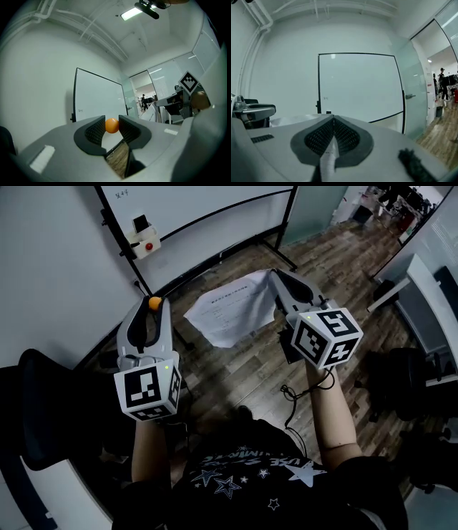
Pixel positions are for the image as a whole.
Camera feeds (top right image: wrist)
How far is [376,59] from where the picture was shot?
83.9 centimetres

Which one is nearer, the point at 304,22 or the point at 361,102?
the point at 361,102

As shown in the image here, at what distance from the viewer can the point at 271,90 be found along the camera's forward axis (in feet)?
2.770

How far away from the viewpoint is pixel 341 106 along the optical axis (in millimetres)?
739

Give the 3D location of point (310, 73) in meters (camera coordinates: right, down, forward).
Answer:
(-0.548, -0.279, 0.992)

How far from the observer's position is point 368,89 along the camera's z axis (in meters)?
0.797

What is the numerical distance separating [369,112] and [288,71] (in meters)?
1.392

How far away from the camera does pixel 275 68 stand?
2.864 feet

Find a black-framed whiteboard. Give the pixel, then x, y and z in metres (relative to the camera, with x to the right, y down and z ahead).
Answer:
[358,88], at (0.154, -0.029, 0.776)

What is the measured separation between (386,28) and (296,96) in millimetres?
2828

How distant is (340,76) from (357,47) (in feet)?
2.746

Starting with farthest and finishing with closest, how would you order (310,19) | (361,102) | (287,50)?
(310,19)
(287,50)
(361,102)

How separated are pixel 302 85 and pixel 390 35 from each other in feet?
8.060

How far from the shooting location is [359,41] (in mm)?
1180

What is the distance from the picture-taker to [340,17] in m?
1.176

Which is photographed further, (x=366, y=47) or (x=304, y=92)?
(x=366, y=47)

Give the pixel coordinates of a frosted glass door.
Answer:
[415,102]

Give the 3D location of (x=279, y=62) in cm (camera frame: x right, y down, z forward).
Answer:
(-123.9, -51.6, 89.3)

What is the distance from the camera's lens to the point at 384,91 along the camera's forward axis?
83.7cm
